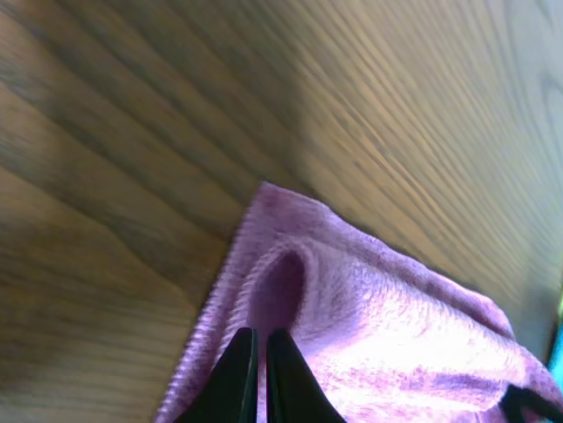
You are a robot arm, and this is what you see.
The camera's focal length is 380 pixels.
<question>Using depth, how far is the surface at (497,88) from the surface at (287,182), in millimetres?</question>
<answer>195 millimetres or so.</answer>
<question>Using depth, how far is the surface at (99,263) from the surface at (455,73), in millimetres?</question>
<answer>210 millimetres or so.</answer>
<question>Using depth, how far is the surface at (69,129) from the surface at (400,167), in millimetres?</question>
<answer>150 millimetres or so.</answer>
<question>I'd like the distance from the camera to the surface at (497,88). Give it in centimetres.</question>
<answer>The camera is 25.8 centimetres from the surface at (497,88).</answer>
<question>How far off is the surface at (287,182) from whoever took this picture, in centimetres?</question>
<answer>Somewhere near 14.3 centimetres.</answer>
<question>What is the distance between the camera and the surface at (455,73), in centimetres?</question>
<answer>I'd say 21.9 centimetres.</answer>
